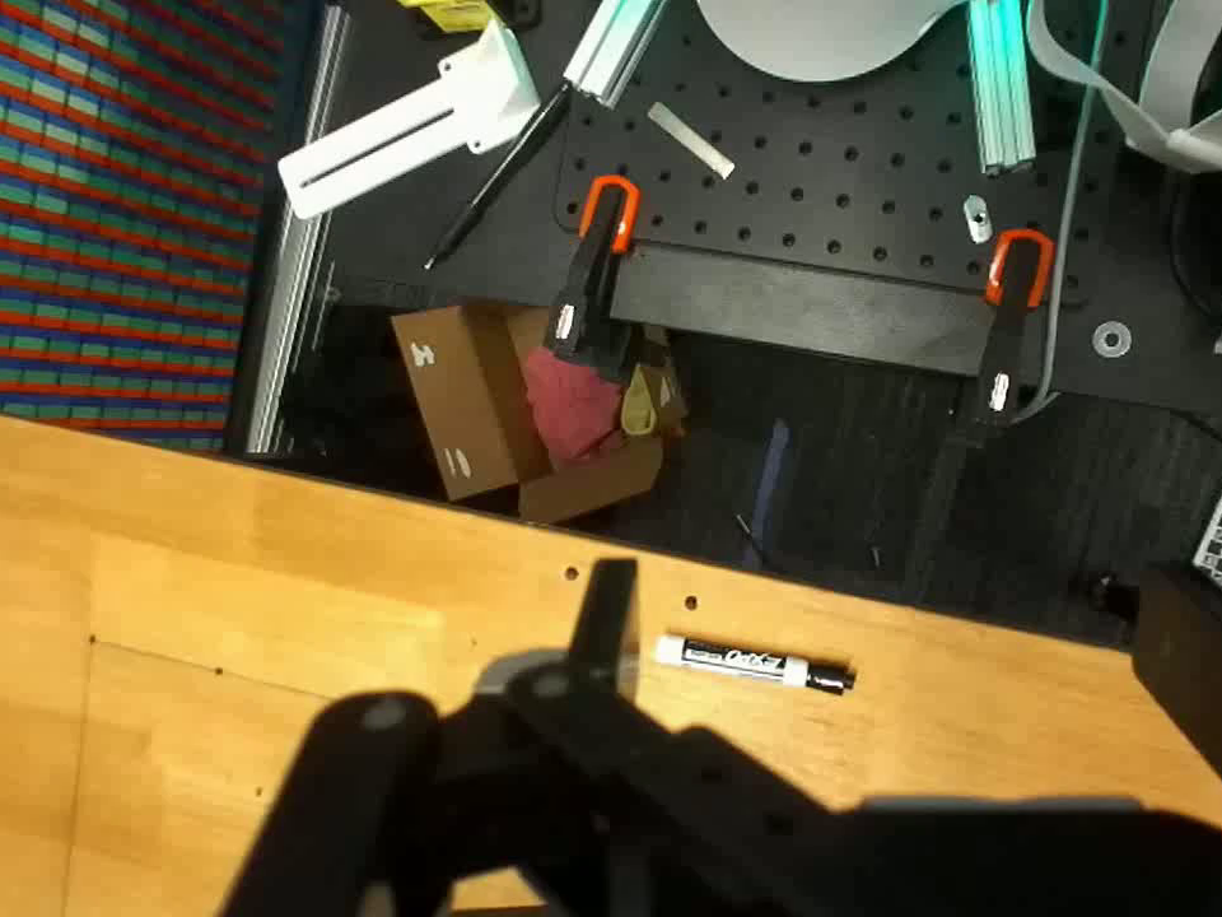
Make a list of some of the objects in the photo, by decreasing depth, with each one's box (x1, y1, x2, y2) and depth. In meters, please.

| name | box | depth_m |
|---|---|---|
| red cloth | [523, 346, 624, 467] | 1.570 |
| brown cardboard box | [392, 301, 663, 522] | 1.461 |
| black pen | [424, 80, 573, 270] | 0.573 |
| white plastic bracket | [277, 20, 540, 218] | 0.571 |
| orange and black clamp | [544, 174, 640, 382] | 0.550 |
| metal washer | [1092, 321, 1133, 359] | 0.517 |
| orange and black clamp | [974, 229, 1054, 427] | 0.502 |

